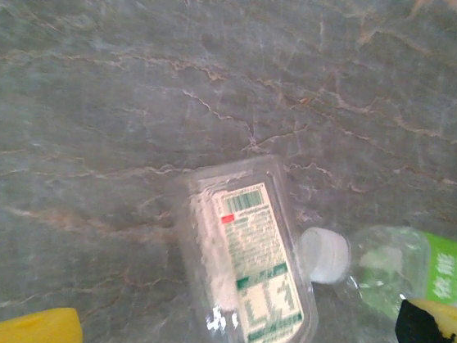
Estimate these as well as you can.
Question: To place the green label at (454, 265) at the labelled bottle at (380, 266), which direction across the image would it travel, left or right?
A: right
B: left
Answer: B

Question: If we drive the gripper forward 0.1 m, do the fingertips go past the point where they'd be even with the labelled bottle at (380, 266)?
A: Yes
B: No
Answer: A

